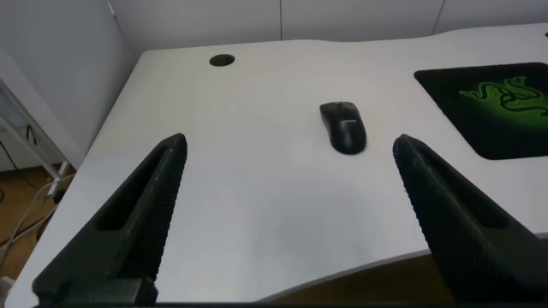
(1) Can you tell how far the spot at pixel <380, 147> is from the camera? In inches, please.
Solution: It's 16.5 inches away.
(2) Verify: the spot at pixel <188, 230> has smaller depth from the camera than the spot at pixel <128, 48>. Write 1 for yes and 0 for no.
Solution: 1
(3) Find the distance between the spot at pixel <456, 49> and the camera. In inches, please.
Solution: Approximately 24.6 inches.
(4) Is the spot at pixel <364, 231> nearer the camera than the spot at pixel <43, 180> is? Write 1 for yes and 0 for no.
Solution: 1
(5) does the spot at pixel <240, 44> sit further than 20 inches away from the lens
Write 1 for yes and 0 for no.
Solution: 1
